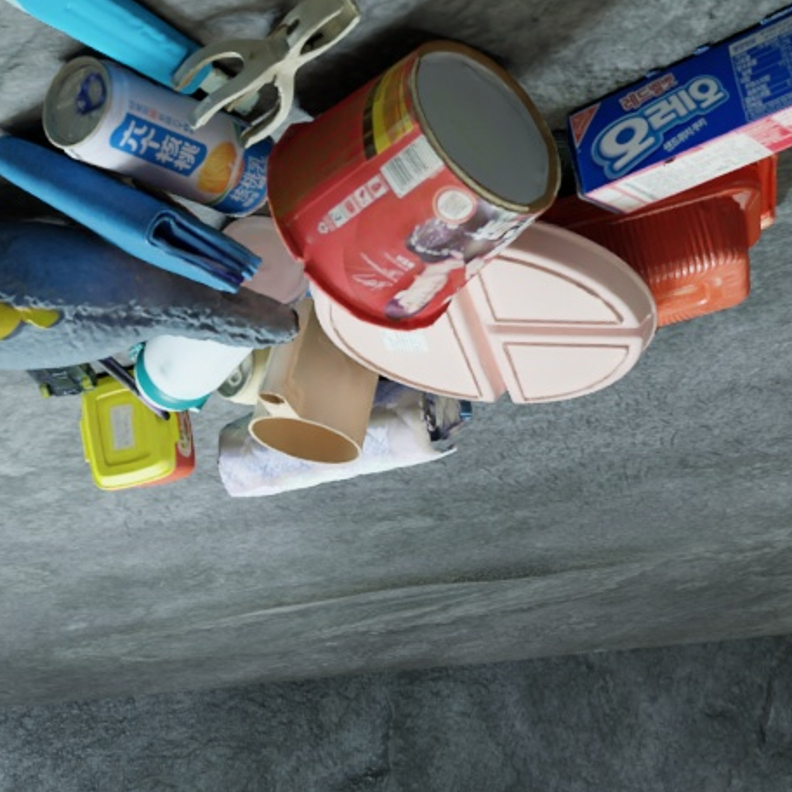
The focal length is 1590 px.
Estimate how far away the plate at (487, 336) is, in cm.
104.5
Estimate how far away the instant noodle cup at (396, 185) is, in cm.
86.9
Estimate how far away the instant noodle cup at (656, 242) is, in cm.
107.7
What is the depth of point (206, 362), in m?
1.079
